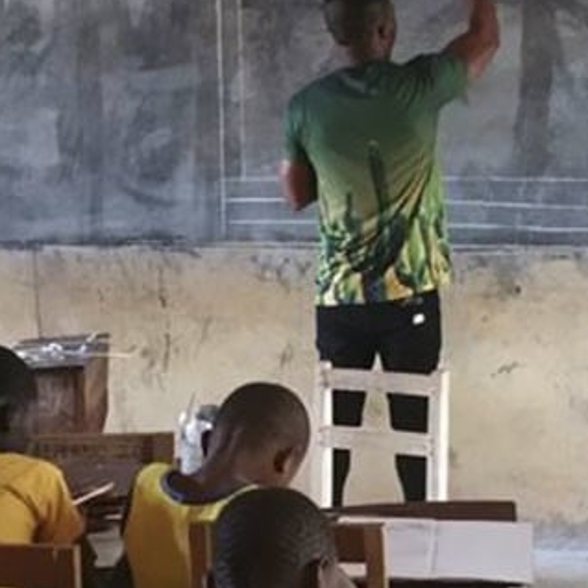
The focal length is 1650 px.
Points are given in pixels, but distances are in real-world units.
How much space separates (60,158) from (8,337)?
0.60m

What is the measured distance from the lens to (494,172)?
4969 millimetres

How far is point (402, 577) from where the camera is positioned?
274 cm

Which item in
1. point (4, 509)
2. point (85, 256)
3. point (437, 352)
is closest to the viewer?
point (4, 509)

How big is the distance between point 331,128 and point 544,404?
1.23 meters

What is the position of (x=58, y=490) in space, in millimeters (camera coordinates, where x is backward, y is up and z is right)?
(-2791, -332, -397)

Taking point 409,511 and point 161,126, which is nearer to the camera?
point 409,511

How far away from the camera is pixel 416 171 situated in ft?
14.3

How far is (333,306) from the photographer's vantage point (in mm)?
4455

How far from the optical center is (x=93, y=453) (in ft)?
11.4

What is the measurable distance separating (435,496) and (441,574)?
0.90 m

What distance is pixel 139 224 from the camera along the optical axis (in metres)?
5.22

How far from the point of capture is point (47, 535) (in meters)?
2.78

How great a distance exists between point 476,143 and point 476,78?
268 millimetres

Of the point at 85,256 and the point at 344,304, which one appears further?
the point at 85,256

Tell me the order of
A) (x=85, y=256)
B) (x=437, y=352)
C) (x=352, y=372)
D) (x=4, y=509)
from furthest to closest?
(x=85, y=256) → (x=437, y=352) → (x=352, y=372) → (x=4, y=509)

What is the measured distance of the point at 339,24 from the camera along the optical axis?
432cm

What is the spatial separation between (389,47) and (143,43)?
1007 millimetres

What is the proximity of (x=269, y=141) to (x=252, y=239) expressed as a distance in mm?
305

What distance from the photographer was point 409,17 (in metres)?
4.96

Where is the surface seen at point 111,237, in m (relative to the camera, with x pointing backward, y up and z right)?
(-5.24, 0.17, -0.57)

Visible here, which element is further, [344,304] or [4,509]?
[344,304]

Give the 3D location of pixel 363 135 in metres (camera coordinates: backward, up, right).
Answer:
(-4.33, 0.41, 0.18)
